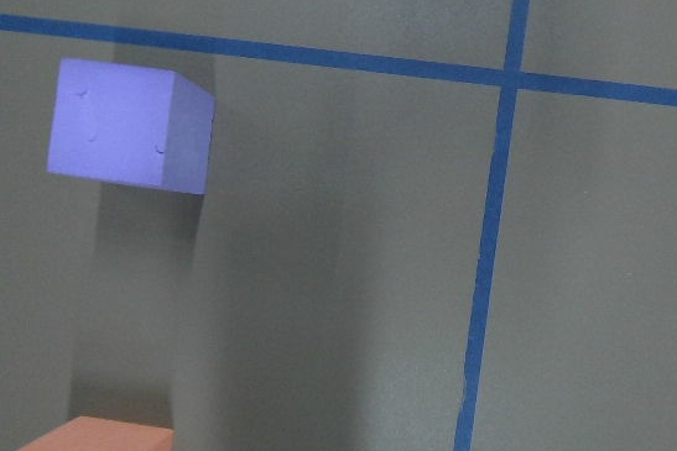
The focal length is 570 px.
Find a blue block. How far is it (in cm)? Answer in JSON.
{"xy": [130, 124], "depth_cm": 29.1}
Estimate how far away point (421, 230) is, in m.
0.351
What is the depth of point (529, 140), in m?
0.348
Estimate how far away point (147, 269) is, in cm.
35.5
